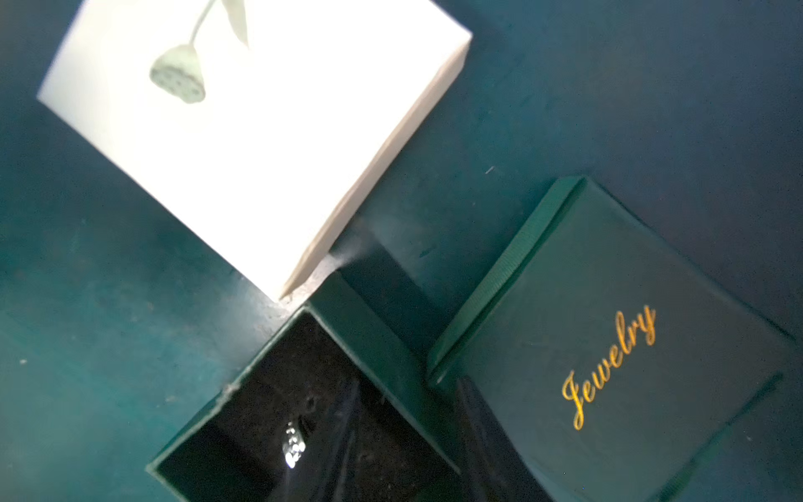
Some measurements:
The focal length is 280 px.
tool tip to the dark green cardboard box seen at (615, 398): 7.0cm
